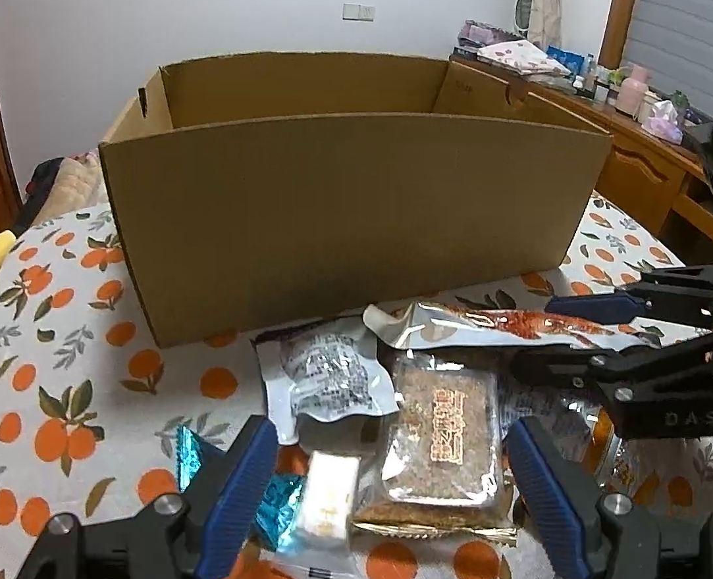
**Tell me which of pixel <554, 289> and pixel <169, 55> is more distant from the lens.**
pixel <169, 55>

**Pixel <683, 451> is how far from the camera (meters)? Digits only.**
0.172

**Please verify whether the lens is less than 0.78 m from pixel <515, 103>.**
Yes.

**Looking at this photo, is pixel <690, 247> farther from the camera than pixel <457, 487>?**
Yes.

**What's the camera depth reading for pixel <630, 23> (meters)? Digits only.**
1.323

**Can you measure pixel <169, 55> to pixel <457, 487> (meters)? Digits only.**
2.110

